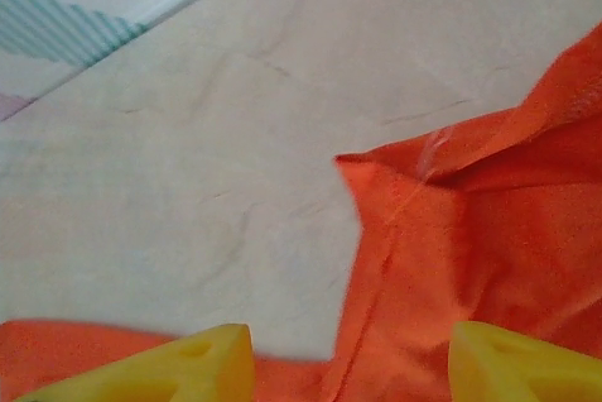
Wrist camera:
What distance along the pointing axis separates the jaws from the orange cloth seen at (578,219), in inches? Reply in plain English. Ignoring sideways offset, the orange cloth seen at (578,219) is ahead of the fingertips along the approach axis by 2 in.
